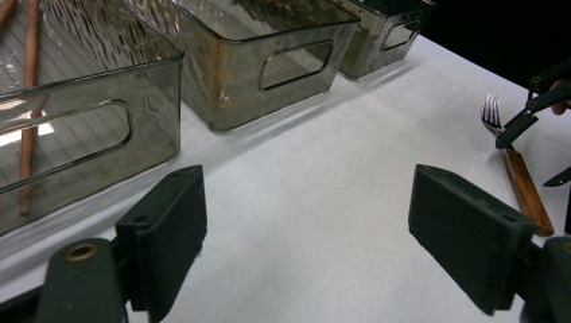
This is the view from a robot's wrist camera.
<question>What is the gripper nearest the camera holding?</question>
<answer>It isn't holding anything; its jaws are open and empty.</answer>
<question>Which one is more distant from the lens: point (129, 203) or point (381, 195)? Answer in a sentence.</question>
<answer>Comparing point (129, 203) with point (381, 195), the object at greater depth is point (381, 195).</answer>
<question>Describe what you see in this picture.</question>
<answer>Open black gripper jaws hover over a white table with see-through grey bins along the back, while another black gripper reaches in from the right near some cutlery.</answer>
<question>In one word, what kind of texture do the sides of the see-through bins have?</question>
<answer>Rippled</answer>
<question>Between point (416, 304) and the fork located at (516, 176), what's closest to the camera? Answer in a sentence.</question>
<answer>Between the fork located at (516, 176) and point (416, 304), the nearer to the camera turns out to be point (416, 304).</answer>
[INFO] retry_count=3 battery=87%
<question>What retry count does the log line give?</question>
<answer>The log line gives a retry count of 3.</answer>
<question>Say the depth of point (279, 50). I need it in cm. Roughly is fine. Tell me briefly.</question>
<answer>The camera's distance to point (279, 50) comes out to 21 cm.</answer>
